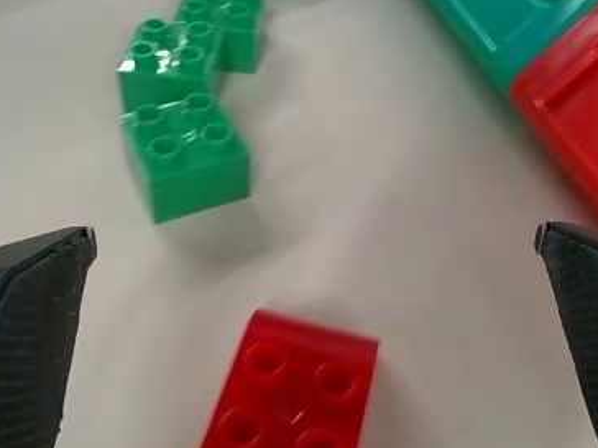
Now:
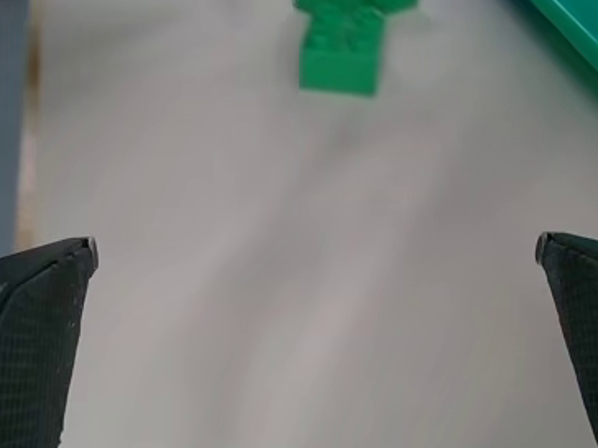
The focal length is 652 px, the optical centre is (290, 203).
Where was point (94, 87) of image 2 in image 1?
out of view
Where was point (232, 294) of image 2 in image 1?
hidden
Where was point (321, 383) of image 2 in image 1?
[154, 348]
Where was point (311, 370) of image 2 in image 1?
[146, 335]
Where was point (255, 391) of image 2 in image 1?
[84, 356]
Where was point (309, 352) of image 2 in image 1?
[147, 317]
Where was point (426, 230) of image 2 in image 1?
[284, 198]
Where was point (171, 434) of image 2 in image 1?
out of view
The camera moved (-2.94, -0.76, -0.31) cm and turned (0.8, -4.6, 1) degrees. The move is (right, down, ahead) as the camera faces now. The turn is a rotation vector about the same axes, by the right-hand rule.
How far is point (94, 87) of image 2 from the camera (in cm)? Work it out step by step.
Same point in image 1: out of view, so can't triangulate
Depth: about 26.8 cm
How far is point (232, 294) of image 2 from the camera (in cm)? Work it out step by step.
Same point in image 1: hidden, so can't triangulate
Depth: about 19.6 cm
